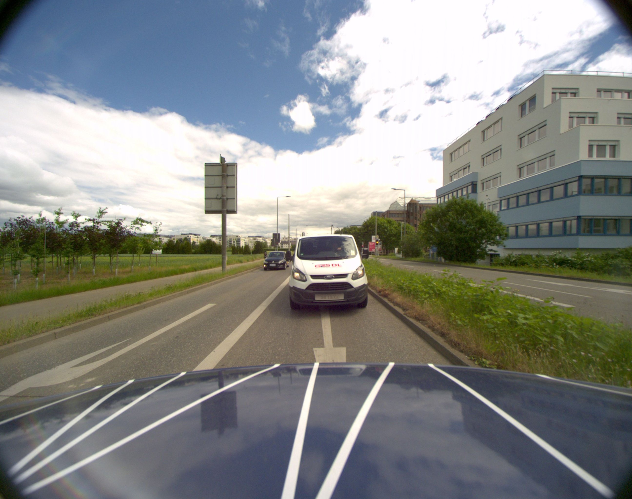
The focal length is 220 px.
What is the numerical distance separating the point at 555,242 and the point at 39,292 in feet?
126

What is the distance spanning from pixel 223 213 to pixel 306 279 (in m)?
11.9

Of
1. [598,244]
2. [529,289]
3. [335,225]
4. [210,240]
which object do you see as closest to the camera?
[529,289]

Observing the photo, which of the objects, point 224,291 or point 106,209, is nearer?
point 224,291

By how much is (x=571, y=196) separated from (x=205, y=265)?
37665 mm

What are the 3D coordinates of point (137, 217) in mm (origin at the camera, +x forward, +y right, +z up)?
(21779, -17603, 3335)

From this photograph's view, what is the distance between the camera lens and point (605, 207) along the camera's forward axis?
20208 millimetres

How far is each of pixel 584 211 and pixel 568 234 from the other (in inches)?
91.5

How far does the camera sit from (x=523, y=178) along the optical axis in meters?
26.6

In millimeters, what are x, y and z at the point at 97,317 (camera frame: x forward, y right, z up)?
(5166, -5113, -1534)

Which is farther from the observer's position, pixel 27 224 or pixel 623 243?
pixel 623 243

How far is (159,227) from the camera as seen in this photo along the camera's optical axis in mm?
21608

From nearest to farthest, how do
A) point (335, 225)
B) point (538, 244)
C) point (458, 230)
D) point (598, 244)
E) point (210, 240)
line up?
point (458, 230)
point (598, 244)
point (538, 244)
point (335, 225)
point (210, 240)

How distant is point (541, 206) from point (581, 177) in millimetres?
3871

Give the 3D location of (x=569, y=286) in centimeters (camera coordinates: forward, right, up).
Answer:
(906, 1031, -139)

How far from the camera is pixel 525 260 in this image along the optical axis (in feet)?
62.5

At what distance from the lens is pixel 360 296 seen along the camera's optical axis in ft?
16.4

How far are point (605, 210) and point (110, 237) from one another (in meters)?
43.7

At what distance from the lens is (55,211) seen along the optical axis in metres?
21.3

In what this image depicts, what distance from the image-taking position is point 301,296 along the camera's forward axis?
4880 mm

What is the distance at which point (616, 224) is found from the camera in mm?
20505

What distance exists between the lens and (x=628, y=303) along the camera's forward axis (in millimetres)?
6284

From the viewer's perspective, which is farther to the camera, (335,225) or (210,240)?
(210,240)
